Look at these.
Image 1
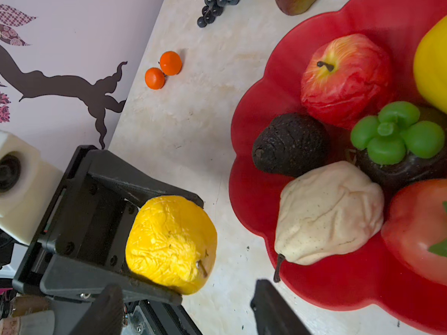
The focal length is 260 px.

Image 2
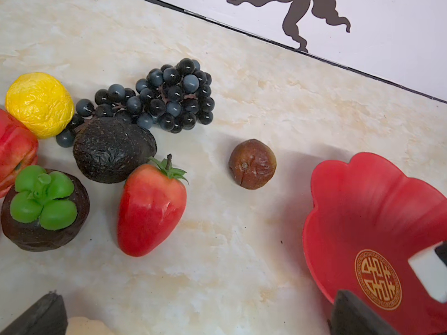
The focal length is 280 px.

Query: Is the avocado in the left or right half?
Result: left
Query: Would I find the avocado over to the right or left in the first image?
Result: right
